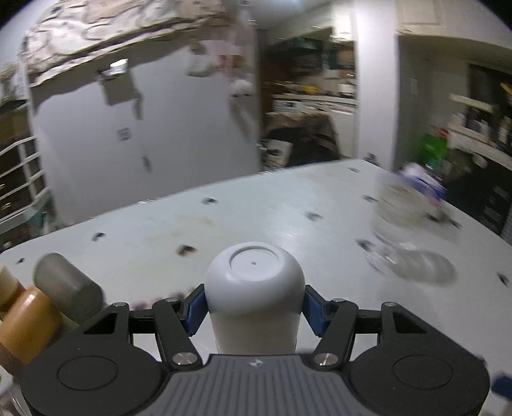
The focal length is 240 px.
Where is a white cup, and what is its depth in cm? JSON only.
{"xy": [253, 282], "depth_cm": 11.3}
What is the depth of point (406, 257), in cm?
30.9
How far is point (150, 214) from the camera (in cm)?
47.7
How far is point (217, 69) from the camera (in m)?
0.906
